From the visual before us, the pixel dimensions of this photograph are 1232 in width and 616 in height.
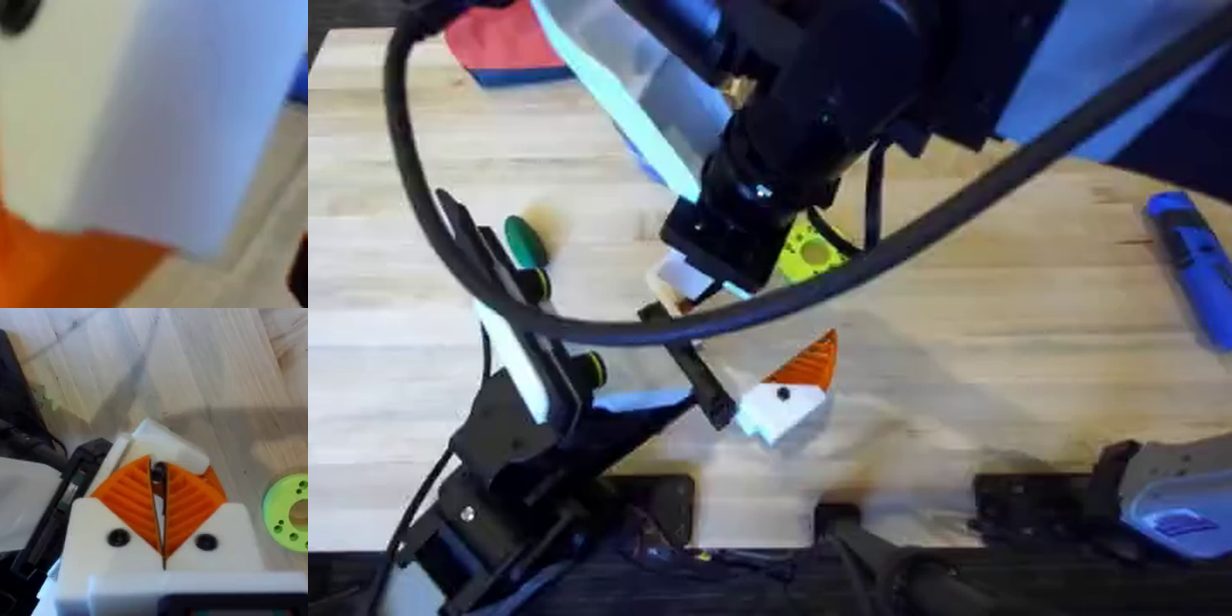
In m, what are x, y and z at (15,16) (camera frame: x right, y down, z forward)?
(-0.022, -0.022, 0.107)

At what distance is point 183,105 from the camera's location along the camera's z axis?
99 millimetres

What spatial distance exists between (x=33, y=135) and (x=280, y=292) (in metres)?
0.369

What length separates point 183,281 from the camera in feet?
1.411

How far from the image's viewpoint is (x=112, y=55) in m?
0.092

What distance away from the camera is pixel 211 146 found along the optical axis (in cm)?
10.4

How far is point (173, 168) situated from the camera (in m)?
0.102

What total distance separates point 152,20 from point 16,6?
0.027 meters

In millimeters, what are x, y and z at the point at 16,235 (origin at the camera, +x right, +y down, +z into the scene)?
(-22, 13, 107)

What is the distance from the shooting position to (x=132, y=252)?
0.108 m

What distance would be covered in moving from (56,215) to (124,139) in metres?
0.014

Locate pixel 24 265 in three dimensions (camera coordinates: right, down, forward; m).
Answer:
(-0.021, 0.018, 0.105)

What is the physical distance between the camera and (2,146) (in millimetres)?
102

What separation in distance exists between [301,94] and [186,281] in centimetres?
30.3

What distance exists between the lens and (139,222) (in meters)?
0.101

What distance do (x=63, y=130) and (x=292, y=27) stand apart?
0.037 meters

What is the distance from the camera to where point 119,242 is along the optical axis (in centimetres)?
10.5
